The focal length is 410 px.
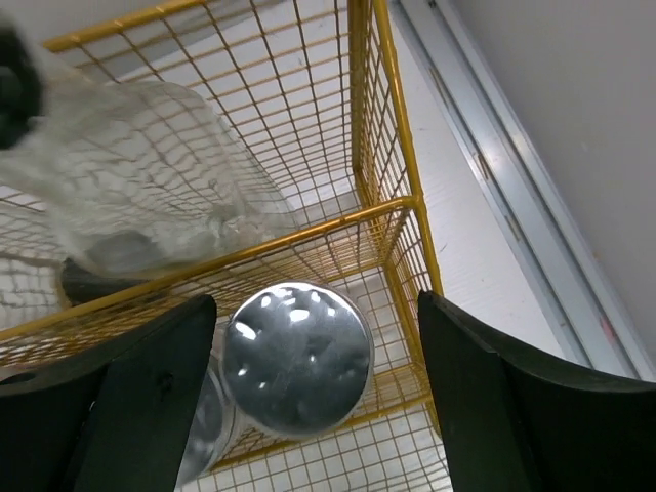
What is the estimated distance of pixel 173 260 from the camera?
0.143 metres

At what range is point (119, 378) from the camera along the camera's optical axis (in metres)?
0.083

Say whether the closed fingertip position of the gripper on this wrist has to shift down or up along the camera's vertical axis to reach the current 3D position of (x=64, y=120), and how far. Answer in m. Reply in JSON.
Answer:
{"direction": "up", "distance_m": 0.045}

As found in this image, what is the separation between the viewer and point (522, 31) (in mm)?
347

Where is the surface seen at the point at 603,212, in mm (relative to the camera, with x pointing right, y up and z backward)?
(226, 30, -332)

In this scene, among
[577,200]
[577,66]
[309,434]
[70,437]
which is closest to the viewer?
[70,437]

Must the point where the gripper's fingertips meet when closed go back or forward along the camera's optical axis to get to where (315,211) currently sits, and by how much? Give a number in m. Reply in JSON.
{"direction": "forward", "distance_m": 0.198}

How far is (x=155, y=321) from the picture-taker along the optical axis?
114 millimetres

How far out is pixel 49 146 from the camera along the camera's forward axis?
3.24 inches

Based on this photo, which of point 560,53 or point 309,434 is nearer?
point 309,434

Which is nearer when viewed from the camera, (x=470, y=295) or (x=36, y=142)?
(x=36, y=142)

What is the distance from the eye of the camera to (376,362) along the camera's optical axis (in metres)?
0.326

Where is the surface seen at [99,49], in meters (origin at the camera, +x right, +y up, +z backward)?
(-0.218, 0.189, -0.379)

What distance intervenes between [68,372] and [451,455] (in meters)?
0.096

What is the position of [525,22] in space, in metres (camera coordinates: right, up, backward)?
(0.167, 0.194, -0.342)

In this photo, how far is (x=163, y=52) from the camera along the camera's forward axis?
1.240 ft

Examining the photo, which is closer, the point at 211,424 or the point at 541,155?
the point at 211,424

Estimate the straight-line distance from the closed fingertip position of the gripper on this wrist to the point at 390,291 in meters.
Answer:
0.190

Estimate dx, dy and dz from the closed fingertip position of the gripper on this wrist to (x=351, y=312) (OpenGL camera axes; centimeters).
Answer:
(1.3, -0.4, -0.3)

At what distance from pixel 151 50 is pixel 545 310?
1.387 feet

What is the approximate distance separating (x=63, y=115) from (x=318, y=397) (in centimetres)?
11.5

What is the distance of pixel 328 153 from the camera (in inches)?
13.88

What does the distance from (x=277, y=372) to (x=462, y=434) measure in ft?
0.234

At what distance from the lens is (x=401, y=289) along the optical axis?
0.314m

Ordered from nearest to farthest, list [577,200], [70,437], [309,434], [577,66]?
[70,437], [309,434], [577,66], [577,200]

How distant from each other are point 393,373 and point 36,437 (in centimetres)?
27.6

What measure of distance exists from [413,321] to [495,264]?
0.091 meters
